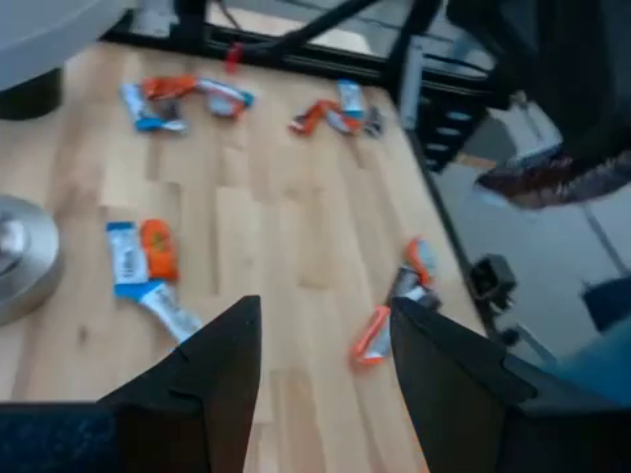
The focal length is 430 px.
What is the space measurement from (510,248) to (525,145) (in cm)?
91.8

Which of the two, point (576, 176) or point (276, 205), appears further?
point (276, 205)

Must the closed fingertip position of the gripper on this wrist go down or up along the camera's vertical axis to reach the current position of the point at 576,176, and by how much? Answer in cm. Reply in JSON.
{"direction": "up", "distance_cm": 3.5}

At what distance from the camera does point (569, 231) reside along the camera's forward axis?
2.199 meters

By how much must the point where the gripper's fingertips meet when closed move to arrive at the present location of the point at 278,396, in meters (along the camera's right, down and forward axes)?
(-0.039, 0.131, 0.289)

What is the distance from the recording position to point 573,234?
2193mm

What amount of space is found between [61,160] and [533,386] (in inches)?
21.13

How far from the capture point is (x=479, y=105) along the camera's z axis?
873 millimetres

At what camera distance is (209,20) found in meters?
0.681

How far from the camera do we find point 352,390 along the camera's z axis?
42.7 cm

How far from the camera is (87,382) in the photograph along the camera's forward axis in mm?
352

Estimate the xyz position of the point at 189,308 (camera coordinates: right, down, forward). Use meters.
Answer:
(-0.127, 0.072, 0.422)

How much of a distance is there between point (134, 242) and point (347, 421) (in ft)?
0.907

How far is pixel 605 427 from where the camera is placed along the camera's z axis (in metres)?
0.045

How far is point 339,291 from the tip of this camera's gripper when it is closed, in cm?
38.8

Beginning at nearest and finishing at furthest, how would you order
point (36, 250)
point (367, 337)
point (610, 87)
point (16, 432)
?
point (16, 432)
point (610, 87)
point (36, 250)
point (367, 337)

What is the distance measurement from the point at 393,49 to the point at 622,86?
71.5 cm

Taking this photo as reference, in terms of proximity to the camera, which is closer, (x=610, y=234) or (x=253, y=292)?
(x=253, y=292)

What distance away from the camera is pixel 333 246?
0.531 metres

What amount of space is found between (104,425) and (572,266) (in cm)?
235.1

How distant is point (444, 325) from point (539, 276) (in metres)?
2.073

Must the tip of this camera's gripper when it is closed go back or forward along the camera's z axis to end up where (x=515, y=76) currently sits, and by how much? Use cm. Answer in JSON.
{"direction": "forward", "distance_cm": 2.8}

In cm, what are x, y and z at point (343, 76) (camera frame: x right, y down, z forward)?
(4.9, -28.4, 76.4)

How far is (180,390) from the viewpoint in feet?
0.196

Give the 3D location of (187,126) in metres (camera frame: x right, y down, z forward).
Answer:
(-0.176, -0.150, 0.574)

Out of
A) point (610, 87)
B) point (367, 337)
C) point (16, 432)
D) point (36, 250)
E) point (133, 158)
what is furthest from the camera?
point (133, 158)

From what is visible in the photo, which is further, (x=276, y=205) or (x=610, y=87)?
(x=276, y=205)
